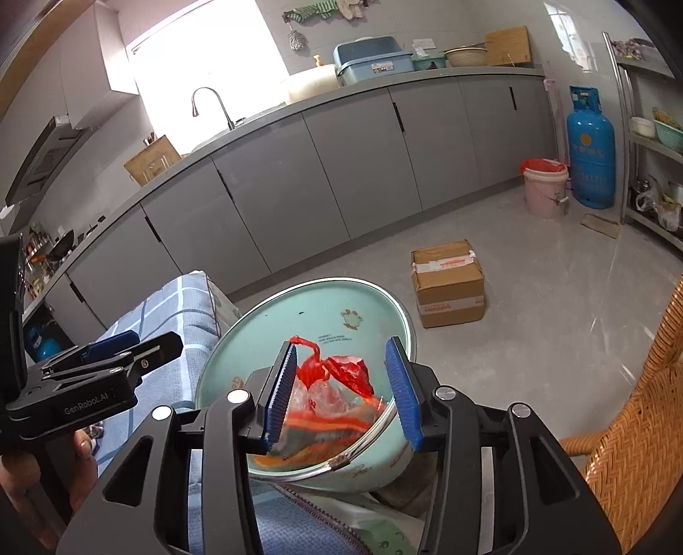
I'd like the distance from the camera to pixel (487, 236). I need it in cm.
104.6 centimeters, roughly.
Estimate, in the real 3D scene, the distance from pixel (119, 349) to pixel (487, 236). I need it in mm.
Roughly 1261 millimeters.
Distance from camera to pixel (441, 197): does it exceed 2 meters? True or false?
false
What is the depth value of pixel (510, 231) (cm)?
About 101.1 centimeters from the camera.
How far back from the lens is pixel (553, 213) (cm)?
The depth is 92.4 centimeters.
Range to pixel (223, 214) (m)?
I'd estimate 1.073 meters.
